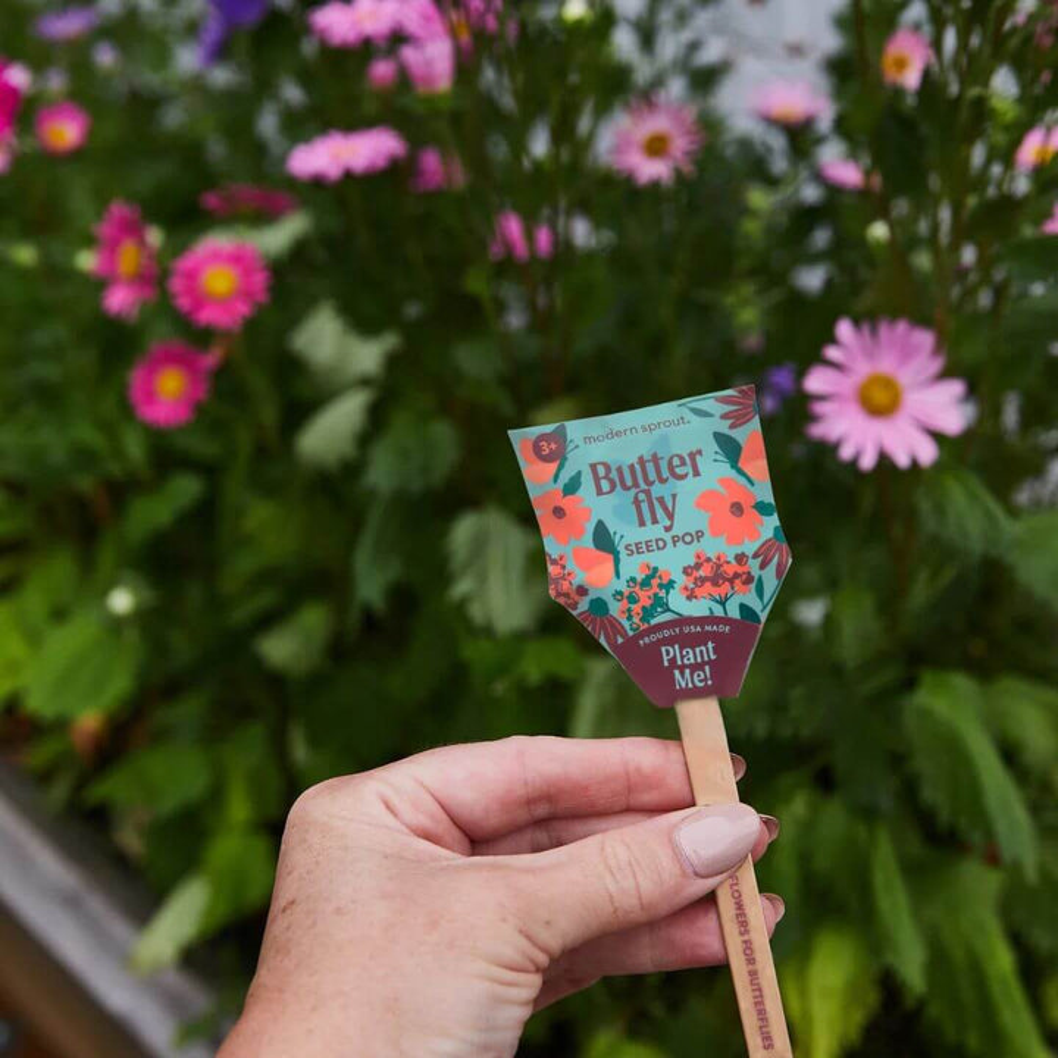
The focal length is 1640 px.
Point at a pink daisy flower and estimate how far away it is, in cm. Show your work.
Pixel: (883, 394)
Edge pixels: (810, 368), (966, 426)
Size in the image = sqrt((966 - 810)^2 + (426 - 368)^2) = 166 px
Actual size ≈ 5.7 cm
Depth = focal length * actual size / size in the image = 1640 * 5.7 / 166 = 56.3 cm
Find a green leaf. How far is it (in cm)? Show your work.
Pixel: (967, 767)
Edge pixels: (922, 676), (1030, 875)
Size in the image = sqrt((1030 - 922)^2 + (875 - 676)^2) = 226 px
Actual size ≈ 8.6 cm
Depth = focal length * actual size / size in the image = 1640 * 8.6 / 226 = 62.4 cm
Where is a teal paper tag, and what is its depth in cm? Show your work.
Pixel: (663, 537)
Edge pixels: (622, 413), (716, 695)
Size in the image = sqrt((716 - 622)^2 + (695 - 413)^2) = 297 px
Actual size ≈ 7.6 cm
Depth = focal length * actual size / size in the image = 1640 * 7.6 / 297 = 42.0 cm
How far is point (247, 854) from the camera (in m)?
0.838
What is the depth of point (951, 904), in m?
0.672
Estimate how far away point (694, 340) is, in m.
0.707
